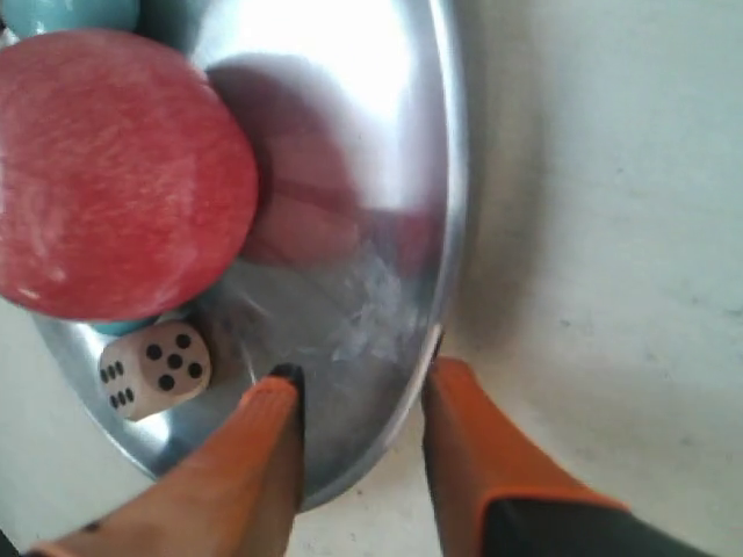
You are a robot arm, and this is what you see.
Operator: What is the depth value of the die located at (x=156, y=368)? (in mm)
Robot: around 192 mm
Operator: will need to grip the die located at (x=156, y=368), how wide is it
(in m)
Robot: around 0.038 m
